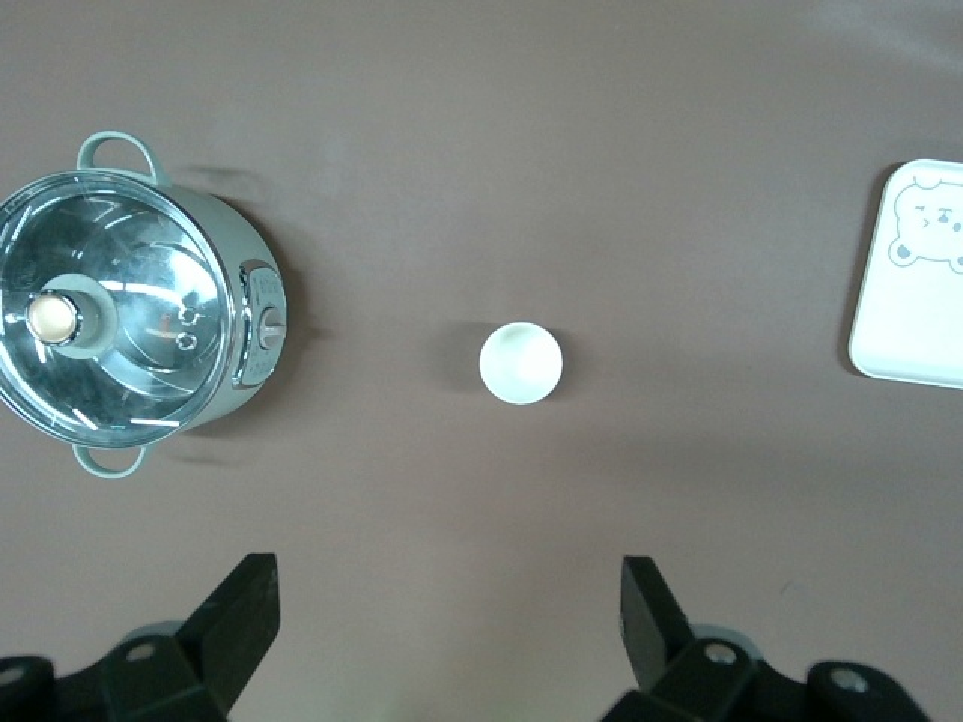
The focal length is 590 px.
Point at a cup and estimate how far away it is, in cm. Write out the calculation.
Location: (522, 363)
Edges: (492, 333), (550, 392)
Size in pixels = √((550 - 492)² + (392 - 333)²) = 83 px
Physical size ≈ 7.8 cm
Depth = focal length · physical size / size in pixels = 590 · 7.8 / 83 = 55.4 cm
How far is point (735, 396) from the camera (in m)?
0.628
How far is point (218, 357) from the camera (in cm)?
51.2
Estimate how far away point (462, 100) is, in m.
0.595
